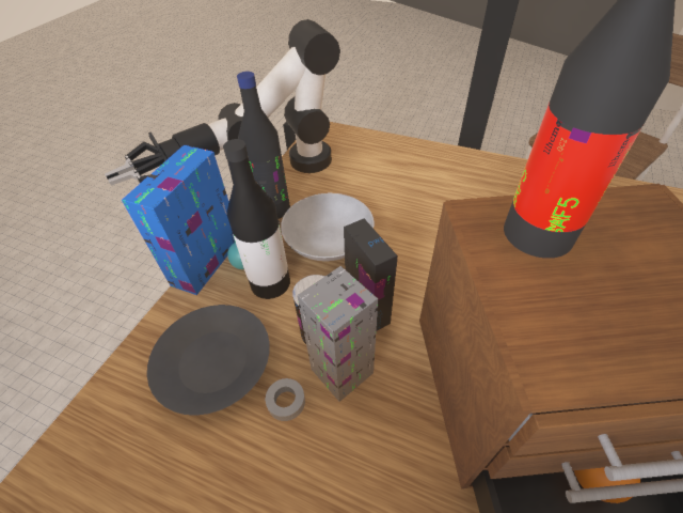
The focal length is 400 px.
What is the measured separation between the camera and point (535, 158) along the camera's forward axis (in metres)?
0.384

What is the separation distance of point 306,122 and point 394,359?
0.546 m

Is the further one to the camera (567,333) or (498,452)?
(498,452)

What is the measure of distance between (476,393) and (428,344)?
0.687 feet

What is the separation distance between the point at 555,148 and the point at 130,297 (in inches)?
75.51

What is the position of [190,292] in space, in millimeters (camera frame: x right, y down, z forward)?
(-282, 67, 756)

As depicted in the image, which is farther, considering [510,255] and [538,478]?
[538,478]

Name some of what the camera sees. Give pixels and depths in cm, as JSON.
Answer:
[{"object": "box", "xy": [339, 330], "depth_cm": 47.1}]

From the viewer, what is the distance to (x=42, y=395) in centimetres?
155.7

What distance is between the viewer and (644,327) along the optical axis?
37.8cm

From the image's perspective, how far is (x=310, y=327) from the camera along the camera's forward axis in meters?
0.528

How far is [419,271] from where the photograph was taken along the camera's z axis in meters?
0.776

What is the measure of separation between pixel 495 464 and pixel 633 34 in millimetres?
408

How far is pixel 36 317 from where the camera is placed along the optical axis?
1.800 m

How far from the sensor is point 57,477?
0.556 m

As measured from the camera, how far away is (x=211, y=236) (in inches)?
29.52

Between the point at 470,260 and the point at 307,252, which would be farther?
the point at 307,252

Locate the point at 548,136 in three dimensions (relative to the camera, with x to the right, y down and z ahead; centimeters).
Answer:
(18.4, -10.7, 36.0)
